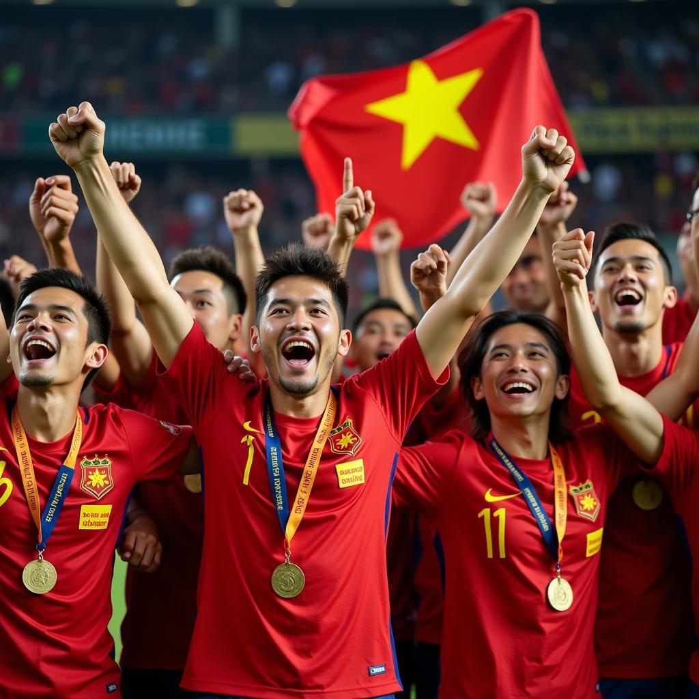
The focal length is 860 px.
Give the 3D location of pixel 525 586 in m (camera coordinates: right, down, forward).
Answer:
(0.62, 0.84, 3.05)

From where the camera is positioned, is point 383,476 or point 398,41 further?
point 398,41

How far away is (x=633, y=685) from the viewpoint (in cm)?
334

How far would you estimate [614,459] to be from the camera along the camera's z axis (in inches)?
133

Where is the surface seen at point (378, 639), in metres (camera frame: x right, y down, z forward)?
(0.09, 0.93, 2.75)

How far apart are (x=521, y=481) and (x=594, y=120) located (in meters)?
17.2

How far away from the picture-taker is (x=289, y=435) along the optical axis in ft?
9.57

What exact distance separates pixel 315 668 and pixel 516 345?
1484 millimetres

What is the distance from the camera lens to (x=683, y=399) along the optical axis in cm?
339

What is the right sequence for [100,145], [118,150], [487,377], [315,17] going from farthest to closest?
1. [315,17]
2. [118,150]
3. [487,377]
4. [100,145]

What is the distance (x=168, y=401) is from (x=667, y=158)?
1800 cm

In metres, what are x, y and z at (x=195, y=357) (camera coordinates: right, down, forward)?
(-0.51, 0.03, 2.89)

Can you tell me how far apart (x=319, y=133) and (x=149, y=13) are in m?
18.0

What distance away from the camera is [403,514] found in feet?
12.9

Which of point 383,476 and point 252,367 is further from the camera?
point 252,367

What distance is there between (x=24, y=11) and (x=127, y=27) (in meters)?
2.50

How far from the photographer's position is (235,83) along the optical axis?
812 inches

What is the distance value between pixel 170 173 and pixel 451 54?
15.0 meters

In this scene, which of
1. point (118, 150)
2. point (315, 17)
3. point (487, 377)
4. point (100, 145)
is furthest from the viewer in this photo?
point (315, 17)

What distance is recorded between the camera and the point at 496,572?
3.09 m

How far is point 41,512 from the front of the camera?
112 inches

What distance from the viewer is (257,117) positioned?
19094 millimetres
